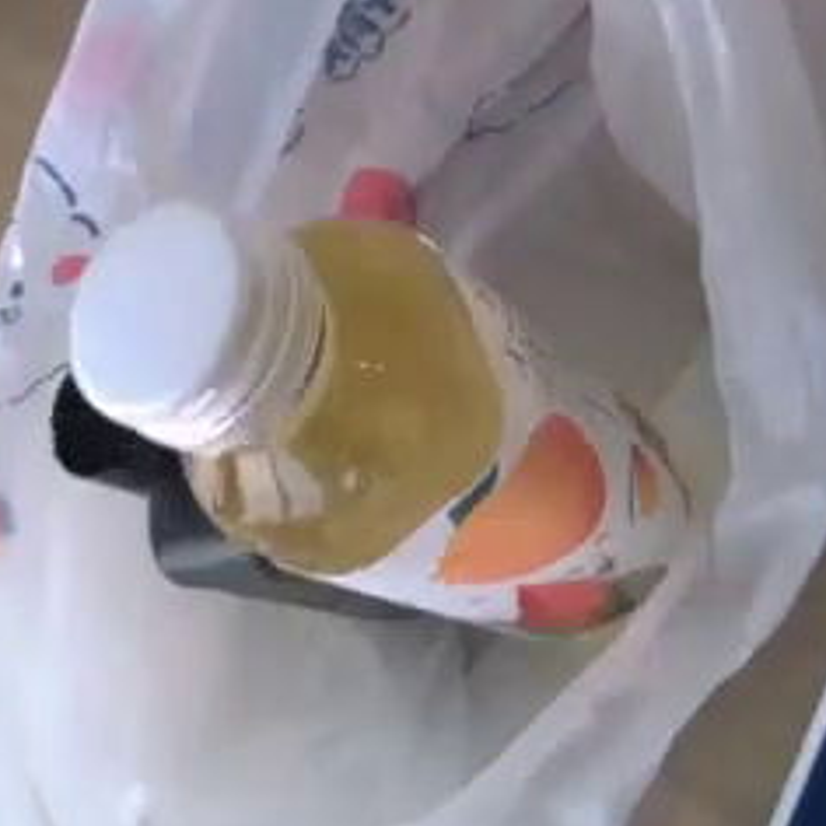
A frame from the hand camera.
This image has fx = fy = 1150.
How wide do my fingers need to spread to hold the bottle at (432, 470)?
Answer:
My estimate is 66 mm.
The bag and the bottle at (432, 470): which is further from the camera?
Answer:
The bag is further away.
